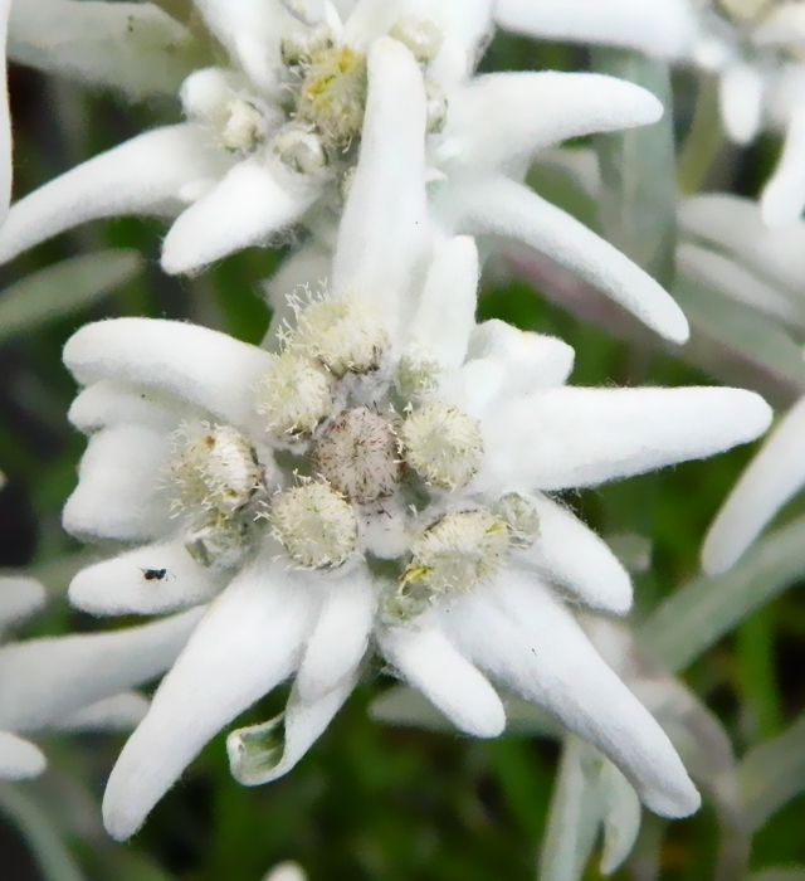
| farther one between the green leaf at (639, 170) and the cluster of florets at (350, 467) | the green leaf |
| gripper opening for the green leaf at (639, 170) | 0.6 cm |
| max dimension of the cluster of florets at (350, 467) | 2.3 cm |
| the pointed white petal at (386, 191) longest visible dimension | 1.9 cm |
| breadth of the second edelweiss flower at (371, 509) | 4.5 cm |
